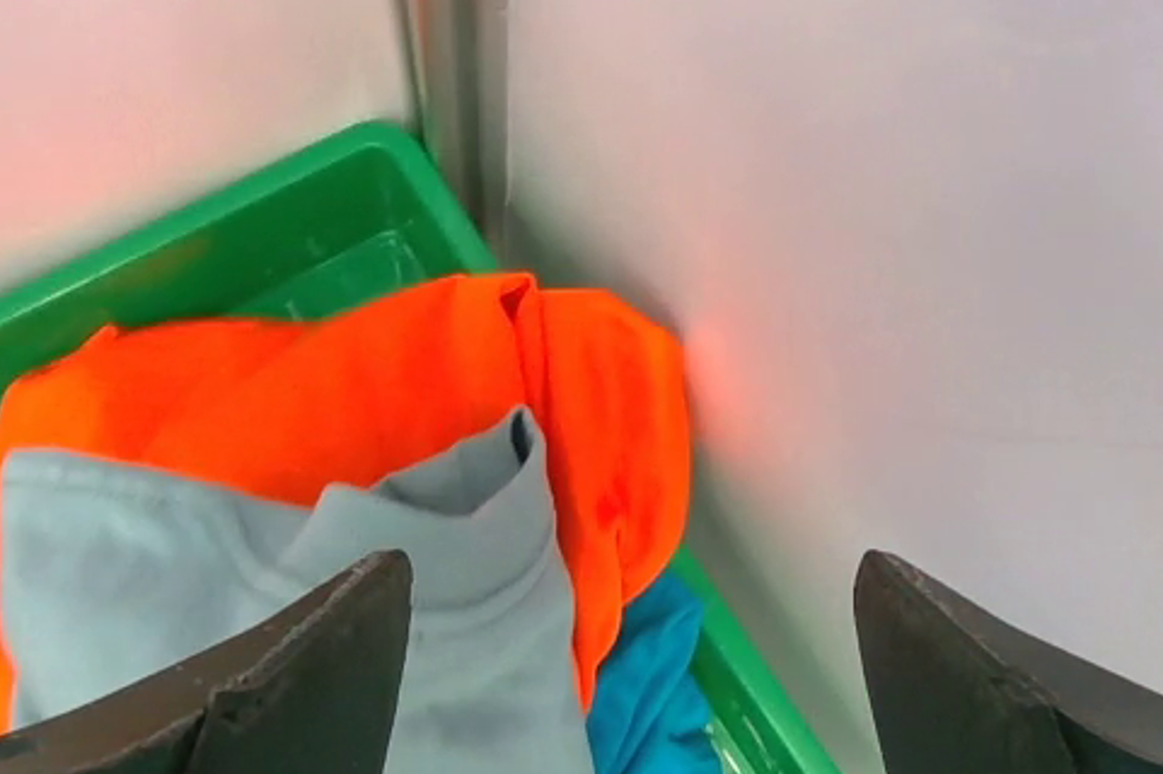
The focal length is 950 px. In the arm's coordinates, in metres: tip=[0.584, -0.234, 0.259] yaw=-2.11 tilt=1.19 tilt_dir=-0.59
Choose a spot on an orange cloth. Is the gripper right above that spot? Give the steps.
Orange cloth: pixel (262, 407)
Where the gripper would land: (566, 669)
Offset right in the picture ≈ -0.105 m
Offset up in the picture ≈ 0.088 m
Picture right, in the arm's axes = (cos(yaw), sin(yaw)) = (cos(-2.11), sin(-2.11)) = (-0.513, -0.858)
Picture up, in the arm's axes = (-sin(yaw), cos(yaw)) = (0.858, -0.513)
Move = offset right * picture right + offset up * picture up = -0.105 * (-0.513, -0.858) + 0.088 * (0.858, -0.513) = (0.129, 0.045) m
Goal = tip + move = (0.584, -0.234) + (0.129, 0.045) = (0.713, -0.189) m
Length of the move = sqrt(0.129^2 + 0.045^2) = 0.137 m
Lined up (within 0.02 m)? 0.137 >= 0.02, so no
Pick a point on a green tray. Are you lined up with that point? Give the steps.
Green tray: pixel (354, 218)
Where the gripper would land: (566, 669)
Offset right in the picture ≈ -0.088 m
Offset up in the picture ≈ 0.186 m
Picture right, in the arm's axes = (cos(yaw), sin(yaw)) = (cos(-2.11), sin(-2.11)) = (-0.513, -0.858)
Picture up, in the arm's axes = (-sin(yaw), cos(yaw)) = (0.858, -0.513)
Move = offset right * picture right + offset up * picture up = -0.088 * (-0.513, -0.858) + 0.186 * (0.858, -0.513) = (0.205, -0.020) m
Goal = tip + move = (0.584, -0.234) + (0.205, -0.020) = (0.789, -0.254) m
Length of the move = sqrt(0.205^2 + (-0.020)^2) = 0.206 m
Lined up (within 0.02 m)? 0.206 >= 0.02, so no
